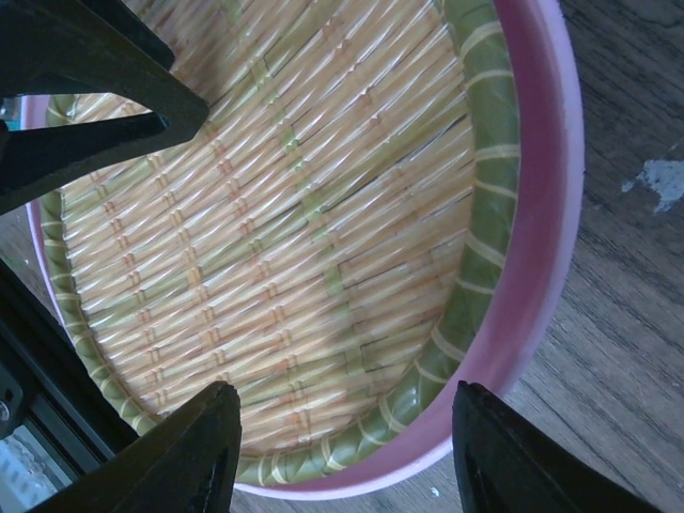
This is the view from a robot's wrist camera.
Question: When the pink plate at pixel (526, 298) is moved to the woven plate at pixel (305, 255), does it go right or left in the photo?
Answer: left

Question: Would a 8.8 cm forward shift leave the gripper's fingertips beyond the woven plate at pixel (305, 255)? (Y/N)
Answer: Y

